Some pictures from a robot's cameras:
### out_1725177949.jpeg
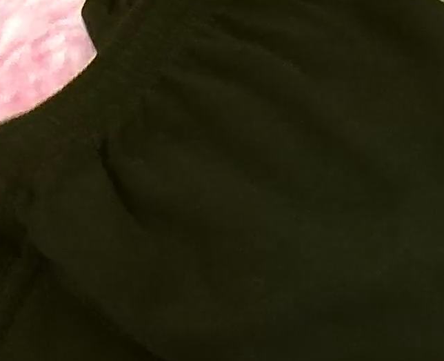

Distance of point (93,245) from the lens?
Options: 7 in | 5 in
7 in
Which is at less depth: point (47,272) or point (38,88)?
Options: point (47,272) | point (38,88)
point (47,272)
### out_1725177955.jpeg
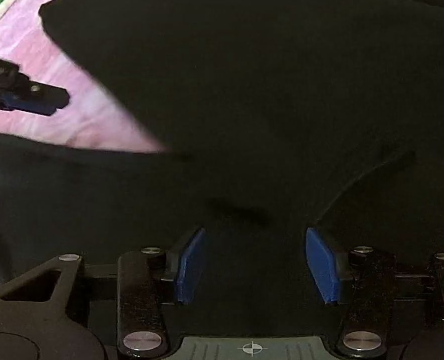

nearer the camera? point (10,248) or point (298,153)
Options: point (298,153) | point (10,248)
point (298,153)
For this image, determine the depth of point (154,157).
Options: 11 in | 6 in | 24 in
11 in
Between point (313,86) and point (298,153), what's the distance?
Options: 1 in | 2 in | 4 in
2 in
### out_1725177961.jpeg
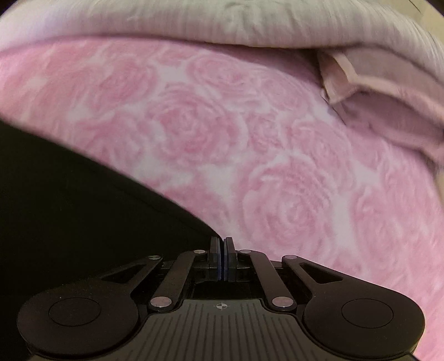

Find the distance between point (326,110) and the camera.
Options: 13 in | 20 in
13 in
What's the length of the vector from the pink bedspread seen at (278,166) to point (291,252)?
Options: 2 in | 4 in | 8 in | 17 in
4 in
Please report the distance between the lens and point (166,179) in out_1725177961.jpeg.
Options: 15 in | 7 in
7 in
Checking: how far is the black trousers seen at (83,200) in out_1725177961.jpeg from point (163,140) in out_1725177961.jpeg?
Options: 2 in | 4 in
4 in
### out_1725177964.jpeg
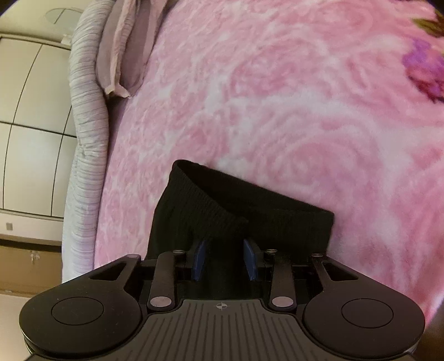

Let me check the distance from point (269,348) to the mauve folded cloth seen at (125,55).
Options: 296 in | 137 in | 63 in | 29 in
29 in
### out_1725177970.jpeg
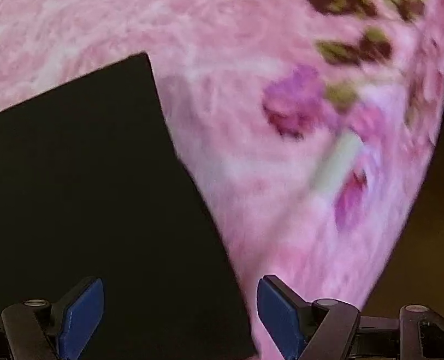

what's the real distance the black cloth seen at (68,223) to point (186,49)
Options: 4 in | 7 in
7 in
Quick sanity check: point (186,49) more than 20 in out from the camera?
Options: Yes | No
No
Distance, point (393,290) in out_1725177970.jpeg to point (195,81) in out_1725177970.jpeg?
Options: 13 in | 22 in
22 in
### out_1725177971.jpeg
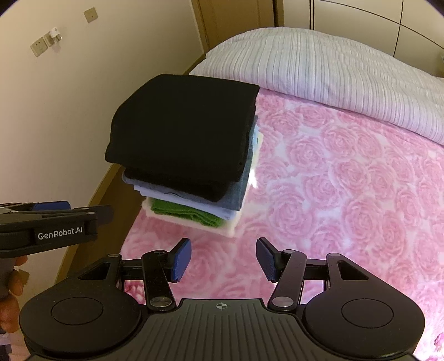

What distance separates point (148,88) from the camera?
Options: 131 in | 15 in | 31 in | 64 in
15 in
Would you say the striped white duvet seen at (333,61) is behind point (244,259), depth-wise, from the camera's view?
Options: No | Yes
Yes
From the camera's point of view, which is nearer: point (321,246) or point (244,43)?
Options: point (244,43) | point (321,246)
point (321,246)
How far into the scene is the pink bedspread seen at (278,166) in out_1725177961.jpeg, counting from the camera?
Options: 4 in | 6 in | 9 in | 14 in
9 in
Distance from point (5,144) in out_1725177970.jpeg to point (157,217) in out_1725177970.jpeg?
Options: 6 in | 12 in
6 in
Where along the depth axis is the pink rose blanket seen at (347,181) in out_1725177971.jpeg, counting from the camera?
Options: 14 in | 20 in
20 in
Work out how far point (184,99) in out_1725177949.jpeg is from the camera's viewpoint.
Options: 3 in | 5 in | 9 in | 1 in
9 in
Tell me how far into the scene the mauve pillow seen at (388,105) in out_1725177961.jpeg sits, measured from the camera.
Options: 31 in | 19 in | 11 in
11 in
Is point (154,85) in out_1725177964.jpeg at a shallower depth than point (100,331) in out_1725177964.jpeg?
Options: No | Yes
No
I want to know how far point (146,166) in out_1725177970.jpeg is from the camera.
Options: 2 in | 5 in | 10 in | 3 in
10 in
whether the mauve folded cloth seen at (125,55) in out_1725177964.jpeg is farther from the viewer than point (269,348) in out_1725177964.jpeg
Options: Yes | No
Yes
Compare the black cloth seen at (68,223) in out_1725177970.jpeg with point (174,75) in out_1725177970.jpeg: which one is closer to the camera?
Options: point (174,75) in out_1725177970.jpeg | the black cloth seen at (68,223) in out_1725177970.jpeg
the black cloth seen at (68,223) in out_1725177970.jpeg
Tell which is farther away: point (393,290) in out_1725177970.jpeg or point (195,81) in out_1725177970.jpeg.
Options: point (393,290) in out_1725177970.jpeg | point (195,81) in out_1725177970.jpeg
point (393,290) in out_1725177970.jpeg
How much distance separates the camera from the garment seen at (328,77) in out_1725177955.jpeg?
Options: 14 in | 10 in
10 in
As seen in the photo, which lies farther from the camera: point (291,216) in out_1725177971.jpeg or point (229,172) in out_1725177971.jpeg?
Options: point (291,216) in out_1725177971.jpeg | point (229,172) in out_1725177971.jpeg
point (291,216) in out_1725177971.jpeg
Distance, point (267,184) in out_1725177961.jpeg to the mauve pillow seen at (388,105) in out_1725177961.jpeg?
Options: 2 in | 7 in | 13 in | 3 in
13 in
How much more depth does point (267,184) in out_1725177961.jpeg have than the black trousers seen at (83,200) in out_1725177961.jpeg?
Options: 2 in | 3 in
3 in
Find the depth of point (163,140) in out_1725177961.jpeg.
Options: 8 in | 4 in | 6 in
8 in
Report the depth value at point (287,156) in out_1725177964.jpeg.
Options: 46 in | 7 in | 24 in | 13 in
7 in
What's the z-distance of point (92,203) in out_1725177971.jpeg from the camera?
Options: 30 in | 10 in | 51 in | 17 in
51 in
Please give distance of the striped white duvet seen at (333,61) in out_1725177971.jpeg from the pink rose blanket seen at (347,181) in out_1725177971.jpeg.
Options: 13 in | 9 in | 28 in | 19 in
19 in
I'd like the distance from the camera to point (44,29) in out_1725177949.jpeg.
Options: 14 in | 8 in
14 in
